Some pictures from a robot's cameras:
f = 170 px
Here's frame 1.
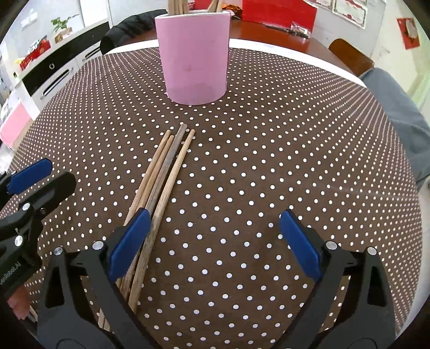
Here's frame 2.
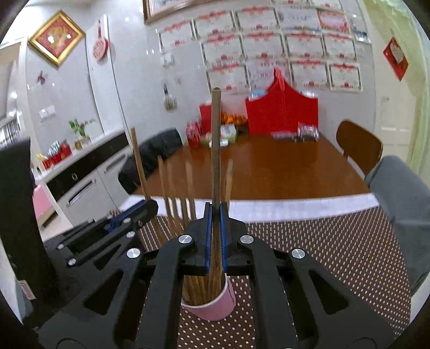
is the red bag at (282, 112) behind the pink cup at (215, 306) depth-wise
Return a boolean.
True

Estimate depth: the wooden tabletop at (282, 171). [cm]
53.2

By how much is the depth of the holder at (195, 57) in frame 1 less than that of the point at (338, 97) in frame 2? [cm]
67.3

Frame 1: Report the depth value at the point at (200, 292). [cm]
8.8

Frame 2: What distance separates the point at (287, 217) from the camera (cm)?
35.3

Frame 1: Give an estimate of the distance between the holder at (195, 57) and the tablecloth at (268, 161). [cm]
12.2

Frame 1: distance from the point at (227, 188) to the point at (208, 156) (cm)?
3.5

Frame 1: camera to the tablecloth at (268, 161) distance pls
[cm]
14.3

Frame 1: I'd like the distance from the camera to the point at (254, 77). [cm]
22.4

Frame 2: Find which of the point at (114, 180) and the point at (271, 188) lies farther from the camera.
point at (114, 180)

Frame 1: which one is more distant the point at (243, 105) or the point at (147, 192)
point at (243, 105)

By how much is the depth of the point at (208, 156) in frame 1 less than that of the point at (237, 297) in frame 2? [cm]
6.8

